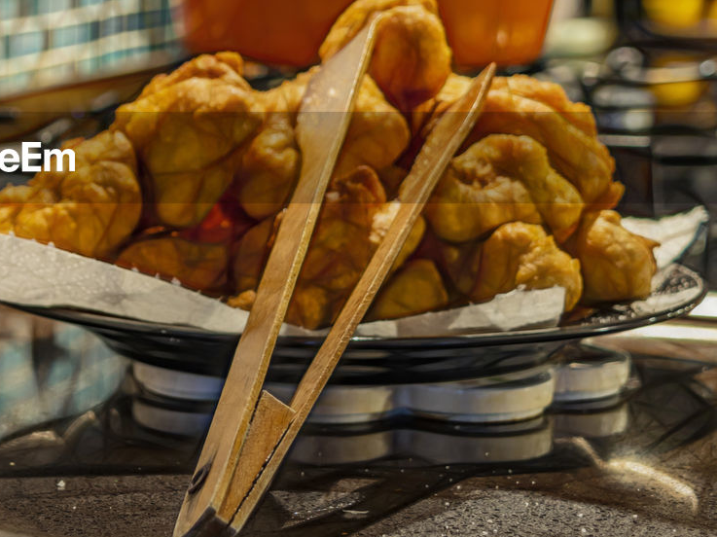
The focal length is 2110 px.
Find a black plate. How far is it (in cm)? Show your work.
Location: (382, 349)
Opposite edges: (24, 309), (701, 300)
Apparent size = √((701 − 24)² + (309 − 300)²) = 677 px
True size ≈ 23.7 cm
Distance from the camera = focal length × true size ÷ apparent size = 2110 × 23.7 ÷ 677 = 73.9 cm
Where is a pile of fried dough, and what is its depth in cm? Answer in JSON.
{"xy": [248, 168], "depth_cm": 75.9}
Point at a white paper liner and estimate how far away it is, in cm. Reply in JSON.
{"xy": [155, 298], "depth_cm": 74.0}
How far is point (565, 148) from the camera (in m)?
0.77
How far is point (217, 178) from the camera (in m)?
0.76
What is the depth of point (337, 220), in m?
0.74
